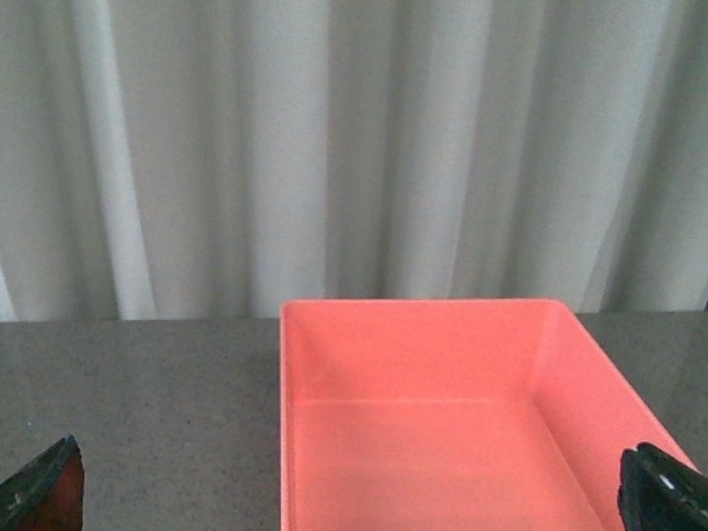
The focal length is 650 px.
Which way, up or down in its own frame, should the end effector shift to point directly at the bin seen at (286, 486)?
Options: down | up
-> down
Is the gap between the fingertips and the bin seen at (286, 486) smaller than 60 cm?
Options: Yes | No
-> Yes
